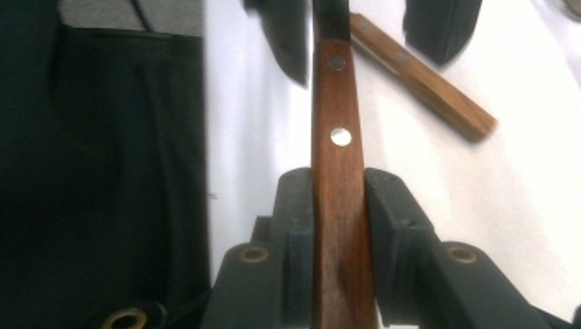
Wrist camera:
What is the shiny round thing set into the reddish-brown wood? A metal rivet
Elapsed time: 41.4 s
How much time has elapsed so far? 41.4 s
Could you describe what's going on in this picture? A dark gripper is positioned around a brown wooden handle with metal rivets, above a white surface. Another, lighter wooden handle lies at an angle behind it, and dark pieces are partly visible at the top. On the left, dark fabric hangs beside the white surface, with a bit of grey floor showing above it.
Estimate the real-world distance between the point at column 339, row 222 and point column 379, row 226. In centimeters, please. Tell me briefly. Estimated: 1.0 cm.
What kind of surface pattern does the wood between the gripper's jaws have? It has streaky wood grain running along its length.
How far does the point at column 339, row 222 lie from the point of view of this shot? In centimeters, please. Tell me briefly. Around 8.5 cm.
